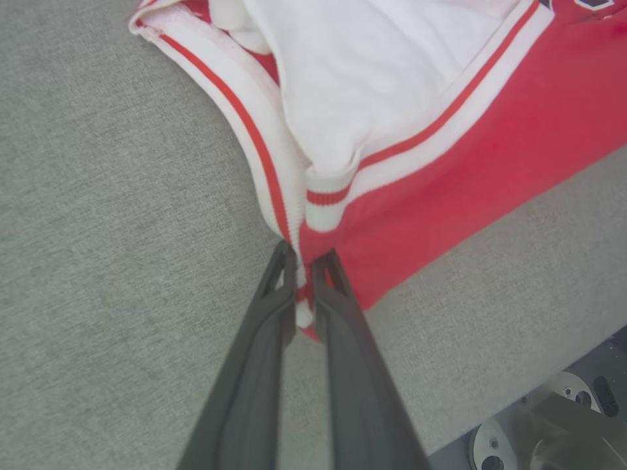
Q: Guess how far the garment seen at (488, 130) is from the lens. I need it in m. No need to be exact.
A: approx. 0.16 metres
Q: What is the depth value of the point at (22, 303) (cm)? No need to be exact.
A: approx. 14 centimetres
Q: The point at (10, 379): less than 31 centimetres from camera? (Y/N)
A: Y
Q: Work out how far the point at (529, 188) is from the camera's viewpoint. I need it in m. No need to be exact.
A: approx. 0.16 metres
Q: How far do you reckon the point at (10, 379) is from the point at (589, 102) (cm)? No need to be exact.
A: approx. 32 centimetres
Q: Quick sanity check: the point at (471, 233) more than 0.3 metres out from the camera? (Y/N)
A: N
